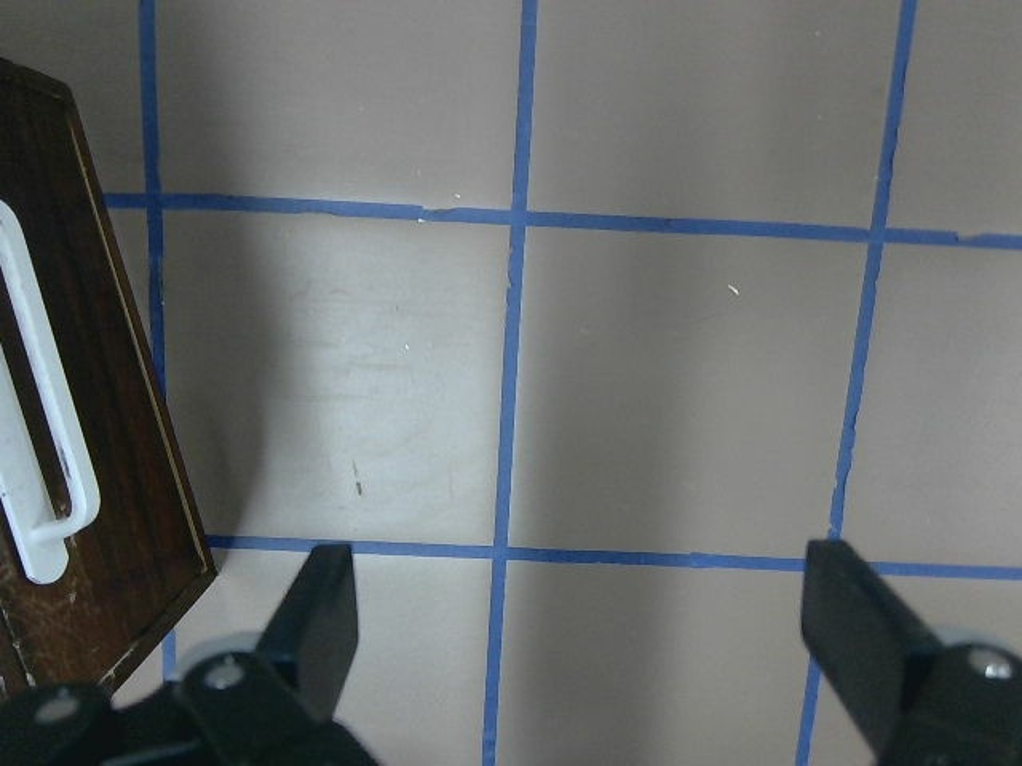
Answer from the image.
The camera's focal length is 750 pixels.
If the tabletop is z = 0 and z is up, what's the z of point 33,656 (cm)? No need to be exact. 18 cm
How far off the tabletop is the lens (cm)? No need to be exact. 50 cm
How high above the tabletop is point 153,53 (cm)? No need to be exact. 0 cm
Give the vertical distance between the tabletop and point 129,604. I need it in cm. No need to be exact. 10 cm
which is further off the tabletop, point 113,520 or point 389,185 point 113,520
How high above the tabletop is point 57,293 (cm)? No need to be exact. 8 cm
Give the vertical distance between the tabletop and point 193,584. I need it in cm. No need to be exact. 4 cm
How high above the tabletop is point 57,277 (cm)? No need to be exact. 7 cm
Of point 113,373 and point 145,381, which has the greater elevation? point 113,373
